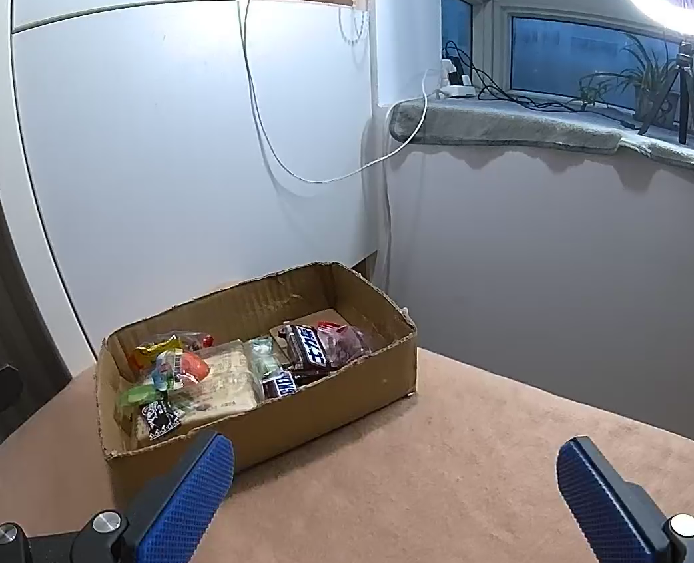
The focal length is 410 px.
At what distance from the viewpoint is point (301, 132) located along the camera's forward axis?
2.077 feet

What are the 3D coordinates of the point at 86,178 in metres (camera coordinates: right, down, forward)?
(-0.287, -0.119, 0.376)

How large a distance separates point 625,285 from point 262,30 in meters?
0.710

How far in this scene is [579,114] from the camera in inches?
29.44

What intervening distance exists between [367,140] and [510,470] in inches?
26.41

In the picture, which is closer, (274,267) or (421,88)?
(274,267)

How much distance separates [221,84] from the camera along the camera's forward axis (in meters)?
0.487

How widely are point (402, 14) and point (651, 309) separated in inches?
29.92

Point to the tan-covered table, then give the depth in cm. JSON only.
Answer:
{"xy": [456, 535], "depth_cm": 22.2}

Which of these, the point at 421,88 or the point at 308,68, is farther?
the point at 421,88

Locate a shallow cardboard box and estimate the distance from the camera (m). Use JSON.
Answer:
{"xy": [323, 418], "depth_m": 0.297}

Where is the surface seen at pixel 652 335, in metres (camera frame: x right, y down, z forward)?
(0.543, 0.083, 0.585)

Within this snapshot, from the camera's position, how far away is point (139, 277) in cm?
46.6

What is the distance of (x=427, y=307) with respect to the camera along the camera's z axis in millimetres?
888

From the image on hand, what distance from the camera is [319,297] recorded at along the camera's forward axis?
0.451m

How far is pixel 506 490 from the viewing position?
24.5 centimetres

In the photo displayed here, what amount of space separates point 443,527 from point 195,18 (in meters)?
0.588

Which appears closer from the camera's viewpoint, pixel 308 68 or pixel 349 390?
pixel 349 390

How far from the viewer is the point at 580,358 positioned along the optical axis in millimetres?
695

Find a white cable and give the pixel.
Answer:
[319,182]
